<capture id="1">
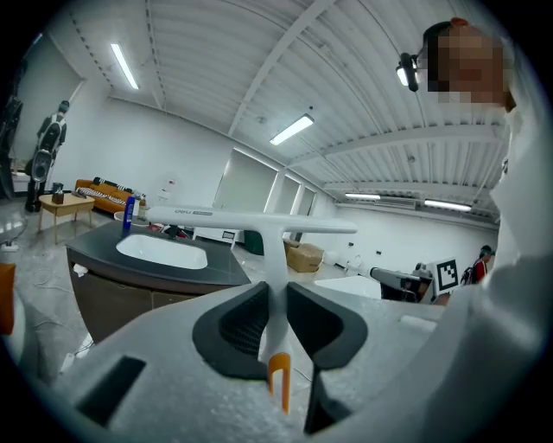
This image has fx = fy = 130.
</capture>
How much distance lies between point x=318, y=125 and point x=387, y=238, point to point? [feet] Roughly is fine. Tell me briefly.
14 ft

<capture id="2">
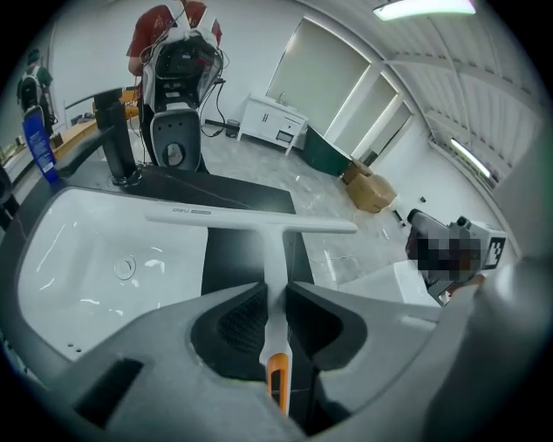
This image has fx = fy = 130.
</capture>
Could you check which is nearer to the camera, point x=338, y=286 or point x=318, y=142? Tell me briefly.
Point x=338, y=286 is closest.

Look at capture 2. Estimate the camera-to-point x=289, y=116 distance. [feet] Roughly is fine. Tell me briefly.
It's roughly 6 ft from the lens.

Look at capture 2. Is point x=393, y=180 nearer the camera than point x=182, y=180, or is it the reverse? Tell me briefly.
Point x=182, y=180, it seems.

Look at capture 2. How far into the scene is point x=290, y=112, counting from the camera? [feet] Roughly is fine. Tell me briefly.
Maybe 6 ft.

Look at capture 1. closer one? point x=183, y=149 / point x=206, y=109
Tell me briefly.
Closer: point x=206, y=109

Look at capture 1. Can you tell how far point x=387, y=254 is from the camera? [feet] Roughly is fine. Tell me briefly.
It's 12 ft away.

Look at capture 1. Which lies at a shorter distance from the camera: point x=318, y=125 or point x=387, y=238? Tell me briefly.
It's point x=318, y=125.

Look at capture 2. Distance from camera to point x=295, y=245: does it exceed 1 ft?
No

